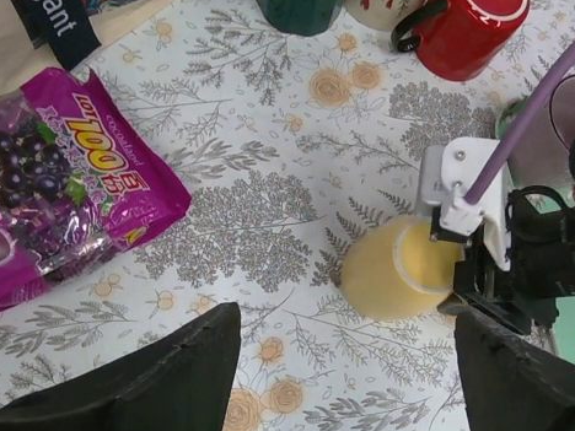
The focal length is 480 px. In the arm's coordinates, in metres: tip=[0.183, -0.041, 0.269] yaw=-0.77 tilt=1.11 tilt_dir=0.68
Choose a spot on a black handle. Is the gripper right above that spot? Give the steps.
Black handle: at (438, 5)
Where the gripper would land: (266, 341)
Offset right in the picture ≈ 0.127 m
Offset up in the picture ≈ 0.293 m
Picture right, in the arm's axes = (cos(yaw), sin(yaw)) = (cos(-0.77), sin(-0.77)) = (0.718, -0.696)
Picture up, in the arm's axes = (-sin(yaw), cos(yaw)) = (0.696, 0.718)
Move = offset right * picture right + offset up * picture up = 0.127 * (0.718, -0.696) + 0.293 * (0.696, 0.718) = (0.295, 0.122) m
Target = tip + move = (0.183, -0.041) + (0.295, 0.122) = (0.478, 0.081) m
Length of the move = sqrt(0.295^2 + 0.122^2) = 0.319 m
Lined up (within 0.02 m)? 0.319 >= 0.02, so no
